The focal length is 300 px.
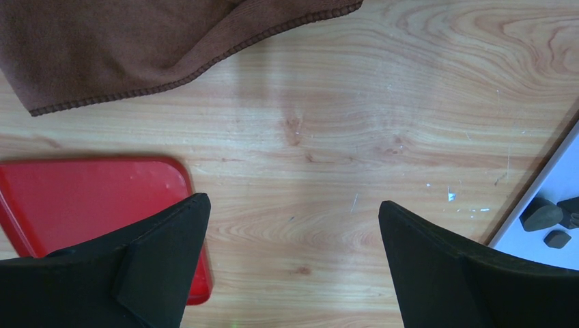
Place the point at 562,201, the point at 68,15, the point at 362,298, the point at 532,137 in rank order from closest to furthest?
1. the point at 68,15
2. the point at 532,137
3. the point at 562,201
4. the point at 362,298

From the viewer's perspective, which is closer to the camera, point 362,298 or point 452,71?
point 452,71

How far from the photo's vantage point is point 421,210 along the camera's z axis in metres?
0.29

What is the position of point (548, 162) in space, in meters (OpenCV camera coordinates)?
(0.227, -0.004, 0.260)

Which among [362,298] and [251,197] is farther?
[362,298]

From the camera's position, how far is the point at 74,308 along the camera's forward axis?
0.06m

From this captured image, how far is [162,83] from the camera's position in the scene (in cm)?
22.4

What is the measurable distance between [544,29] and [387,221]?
20.4 cm

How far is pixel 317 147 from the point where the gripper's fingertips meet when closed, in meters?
0.12

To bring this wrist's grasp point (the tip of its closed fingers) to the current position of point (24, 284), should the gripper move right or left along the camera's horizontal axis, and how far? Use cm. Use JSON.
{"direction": "left", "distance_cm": 4.5}

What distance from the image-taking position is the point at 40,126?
0.25 meters

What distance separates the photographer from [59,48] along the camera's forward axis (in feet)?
0.66

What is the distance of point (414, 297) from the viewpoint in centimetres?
10.4

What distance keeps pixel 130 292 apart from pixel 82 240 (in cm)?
29.1

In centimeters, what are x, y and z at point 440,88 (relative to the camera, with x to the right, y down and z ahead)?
(11.7, -6.3, 23.4)

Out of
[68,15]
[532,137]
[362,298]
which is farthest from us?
[362,298]

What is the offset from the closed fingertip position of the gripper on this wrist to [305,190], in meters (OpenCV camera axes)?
(0.011, 0.004, 0.131)

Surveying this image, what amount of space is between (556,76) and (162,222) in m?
0.30

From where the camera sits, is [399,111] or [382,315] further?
[382,315]

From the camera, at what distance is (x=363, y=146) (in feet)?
0.85

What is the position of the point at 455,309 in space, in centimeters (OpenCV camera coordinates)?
(4.3, 3.8, 7.8)

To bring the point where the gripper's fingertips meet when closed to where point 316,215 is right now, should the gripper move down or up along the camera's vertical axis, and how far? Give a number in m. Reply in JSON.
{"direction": "down", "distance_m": 0.030}

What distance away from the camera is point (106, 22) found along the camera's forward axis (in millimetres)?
206

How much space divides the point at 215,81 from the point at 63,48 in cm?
10.4

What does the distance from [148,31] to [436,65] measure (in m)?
0.22

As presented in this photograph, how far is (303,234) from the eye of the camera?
0.31m
